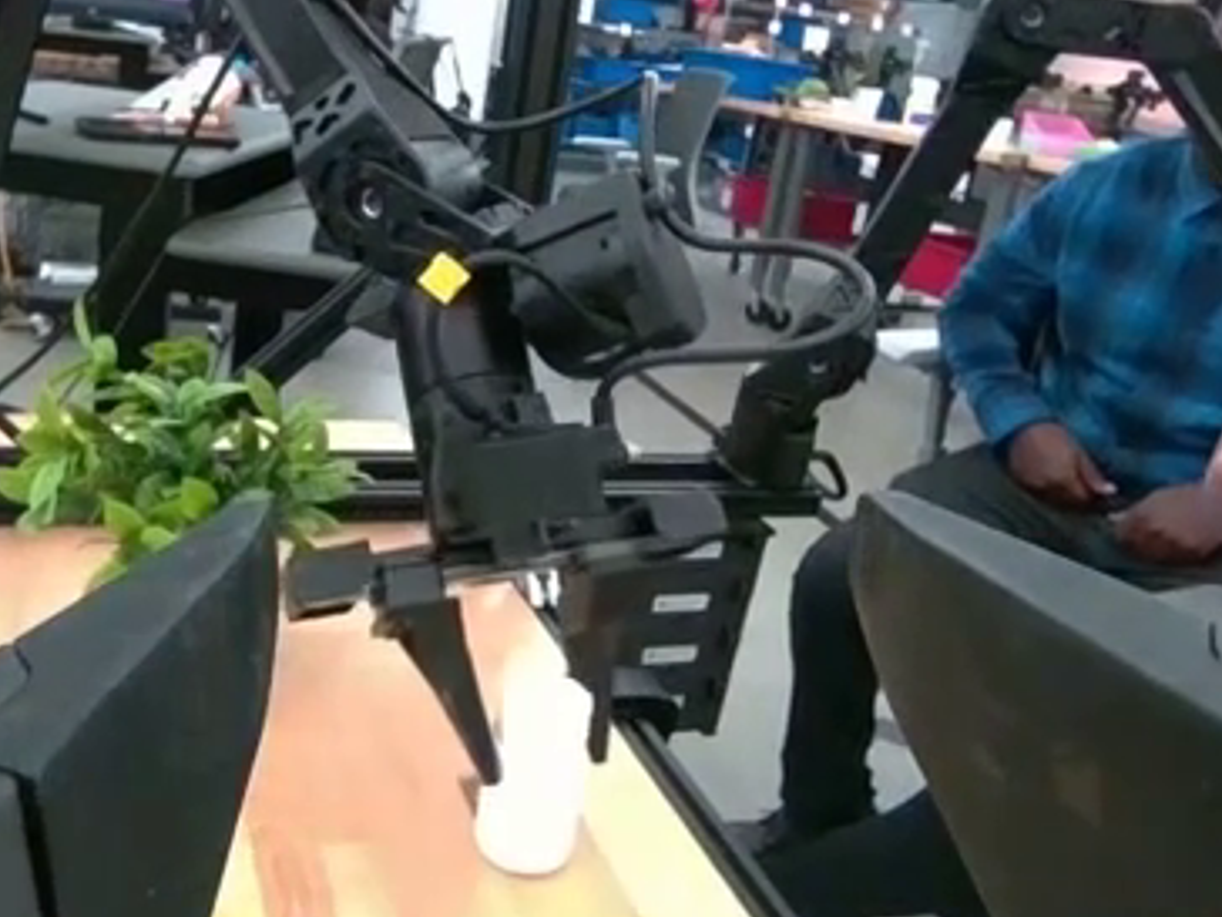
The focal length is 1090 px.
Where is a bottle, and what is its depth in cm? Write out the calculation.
Location: (528, 821)
Edges: (503, 758), (590, 769)
Size in pixels = sqrt((590 - 503)**2 + (769 - 758)**2) = 88 px
True size ~ 3.7 cm
Depth = focal length * true size / size in pixels = 1090 * 3.7 / 88 = 45.8 cm
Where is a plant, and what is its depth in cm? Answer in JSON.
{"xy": [156, 441], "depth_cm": 46.9}
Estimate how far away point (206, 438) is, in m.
0.479
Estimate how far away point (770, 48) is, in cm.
500.6
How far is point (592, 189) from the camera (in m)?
0.433
